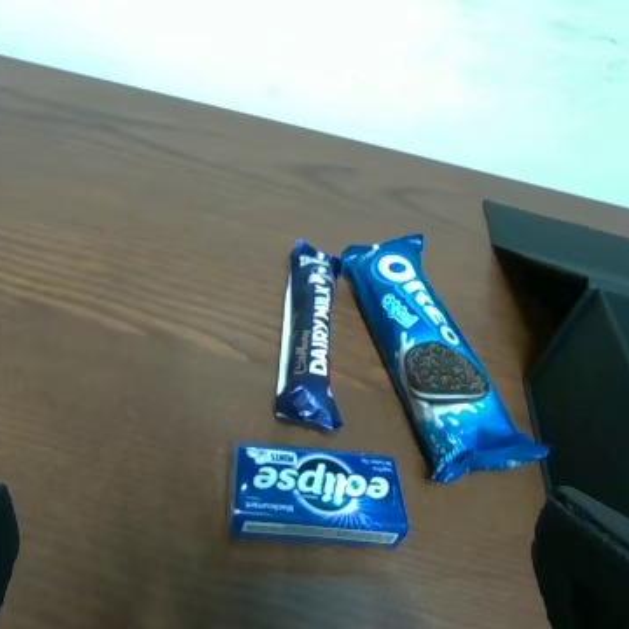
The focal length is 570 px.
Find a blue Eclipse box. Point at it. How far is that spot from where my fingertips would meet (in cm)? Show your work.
Where the fingertips would meet: at (265, 515), depth ≈ 9.5 cm
Blue Eclipse box: at (320, 497), depth ≈ 24.5 cm
Forward = object depth - fingertip depth = 24.5 - 9.5 = 15.0 cm
Right of the fingertips ≈ 2.2 cm
Down from the fingertips ≈ 4.5 cm
Distance = √(forward² + right² + down²) = √(15.0² + 2.2² + 4.5²) = 15.8 cm
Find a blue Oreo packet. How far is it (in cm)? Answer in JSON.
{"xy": [470, 439], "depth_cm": 27.1}
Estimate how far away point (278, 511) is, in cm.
23.7
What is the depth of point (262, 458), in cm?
25.4
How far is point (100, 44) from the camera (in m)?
0.58
